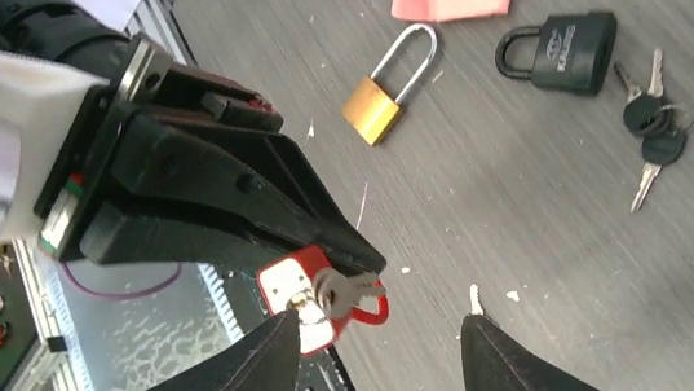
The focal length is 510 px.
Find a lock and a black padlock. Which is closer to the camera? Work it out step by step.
Lock: at (372, 113), depth ≈ 47.8 cm
Black padlock: at (573, 52), depth ≈ 36.5 cm
Comparison: 36.5 < 47.8
Answer: black padlock
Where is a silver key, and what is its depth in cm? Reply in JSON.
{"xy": [650, 171], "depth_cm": 35.9}
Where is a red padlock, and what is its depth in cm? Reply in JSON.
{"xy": [286, 281], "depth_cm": 17.2}
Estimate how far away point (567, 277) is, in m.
0.393
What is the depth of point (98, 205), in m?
0.162
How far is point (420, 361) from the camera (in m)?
0.468
